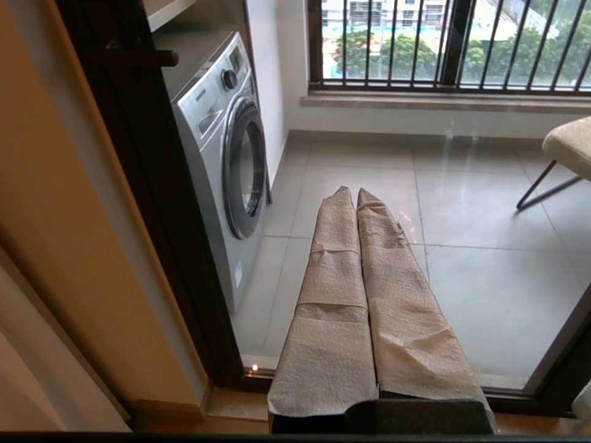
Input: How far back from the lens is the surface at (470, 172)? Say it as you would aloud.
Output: one hundred seventy-four centimetres
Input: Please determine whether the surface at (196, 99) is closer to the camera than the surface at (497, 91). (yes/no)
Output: yes
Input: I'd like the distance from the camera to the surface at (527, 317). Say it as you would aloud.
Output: one hundred twenty-three centimetres
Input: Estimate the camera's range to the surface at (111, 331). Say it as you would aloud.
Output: eighty-eight centimetres
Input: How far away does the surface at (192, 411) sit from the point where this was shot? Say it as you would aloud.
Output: one hundred eleven centimetres
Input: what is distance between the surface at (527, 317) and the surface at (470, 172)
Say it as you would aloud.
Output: seventy-three centimetres
